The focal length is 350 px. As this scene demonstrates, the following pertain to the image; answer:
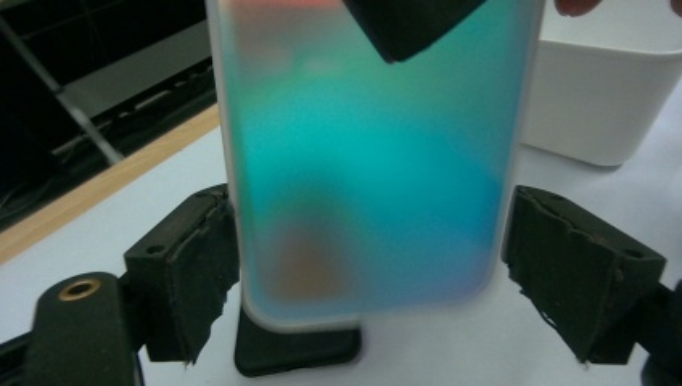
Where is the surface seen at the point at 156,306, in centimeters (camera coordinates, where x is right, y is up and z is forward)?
(-3.6, -2.2, 6.8)

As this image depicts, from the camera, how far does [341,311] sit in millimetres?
103

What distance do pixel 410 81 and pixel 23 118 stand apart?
169.8cm

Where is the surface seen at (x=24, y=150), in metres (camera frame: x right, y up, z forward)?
(-1.213, 0.166, 1.329)

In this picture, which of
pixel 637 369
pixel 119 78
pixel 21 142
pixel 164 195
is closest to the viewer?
pixel 637 369

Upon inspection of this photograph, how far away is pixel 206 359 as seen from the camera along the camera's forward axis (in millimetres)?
220

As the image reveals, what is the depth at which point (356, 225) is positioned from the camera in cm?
9.3

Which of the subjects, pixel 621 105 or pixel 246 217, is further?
pixel 621 105

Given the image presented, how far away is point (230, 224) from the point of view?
0.09 m

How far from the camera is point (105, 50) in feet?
4.97

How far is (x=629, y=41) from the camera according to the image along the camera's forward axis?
0.27 metres

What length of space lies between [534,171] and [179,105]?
2.00 metres

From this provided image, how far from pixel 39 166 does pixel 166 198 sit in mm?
1479

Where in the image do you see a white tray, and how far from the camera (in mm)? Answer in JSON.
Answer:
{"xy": [603, 103], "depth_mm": 233}

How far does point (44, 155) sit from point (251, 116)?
5.607ft

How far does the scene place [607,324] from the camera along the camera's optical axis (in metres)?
0.07

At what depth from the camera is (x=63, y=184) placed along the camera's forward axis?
1569 millimetres

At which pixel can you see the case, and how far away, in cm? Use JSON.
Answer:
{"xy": [370, 161], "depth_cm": 8.7}

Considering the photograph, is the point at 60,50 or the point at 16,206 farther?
the point at 16,206
